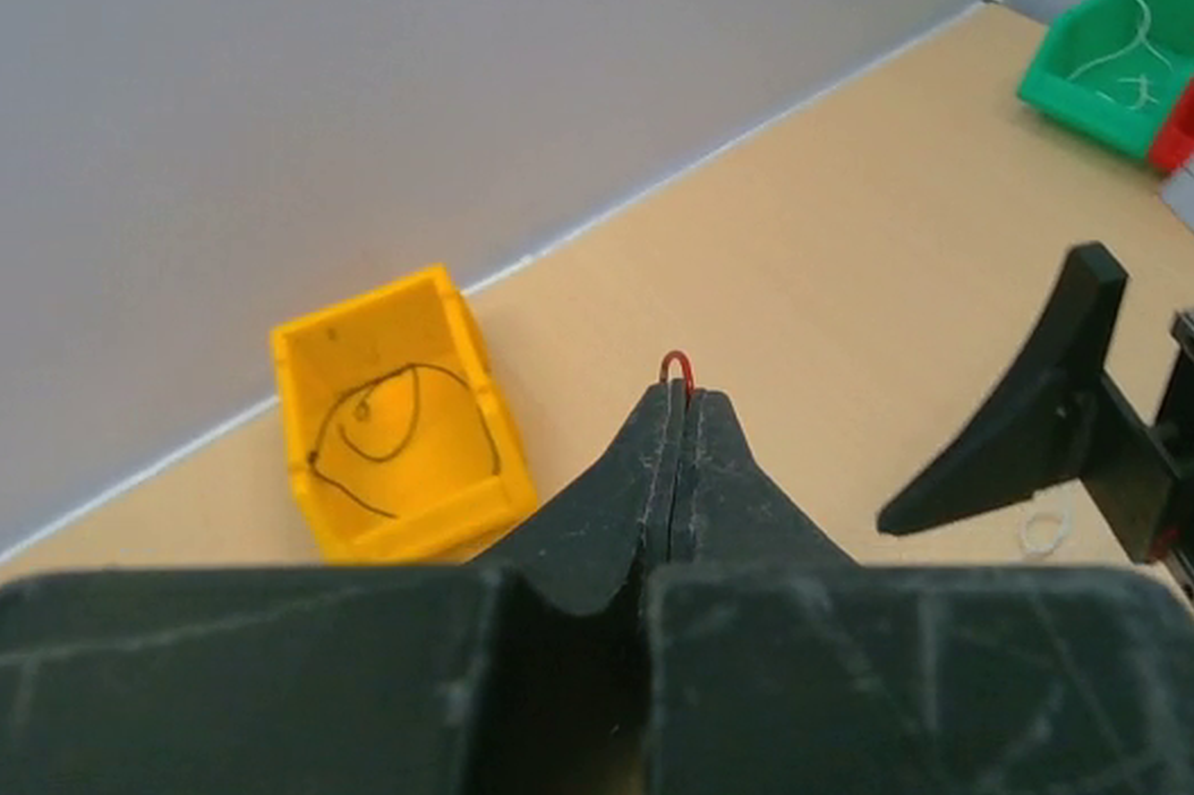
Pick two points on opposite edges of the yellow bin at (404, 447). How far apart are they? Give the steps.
Actual size ~ 12.1 cm
Edges: (290, 472), (498, 394)
Apparent size = sqrt((498 - 290)**2 + (472 - 394)**2) = 222 px
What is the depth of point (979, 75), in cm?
79.6
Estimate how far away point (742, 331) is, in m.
0.626
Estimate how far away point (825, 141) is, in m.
0.757
